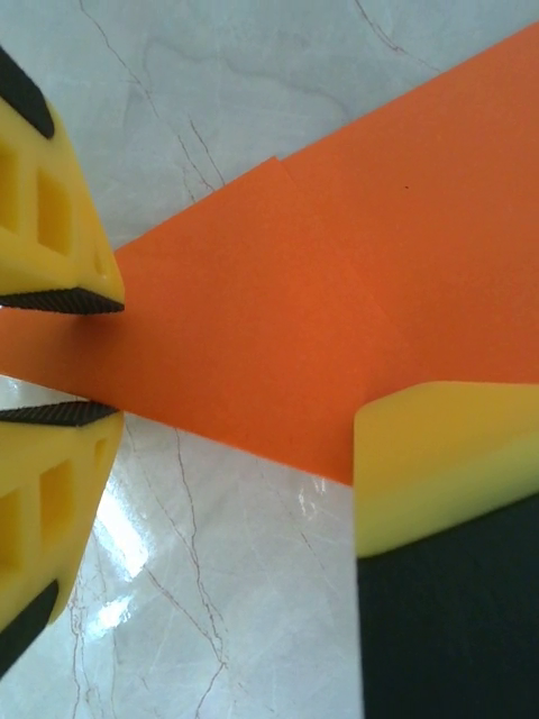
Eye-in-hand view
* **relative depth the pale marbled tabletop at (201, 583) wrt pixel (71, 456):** 43 mm
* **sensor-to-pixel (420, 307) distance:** 98 mm
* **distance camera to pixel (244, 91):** 104 mm
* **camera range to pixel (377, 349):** 95 mm
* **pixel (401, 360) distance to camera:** 95 mm
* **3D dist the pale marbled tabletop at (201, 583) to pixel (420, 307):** 86 mm
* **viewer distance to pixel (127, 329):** 98 mm
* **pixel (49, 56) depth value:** 103 mm
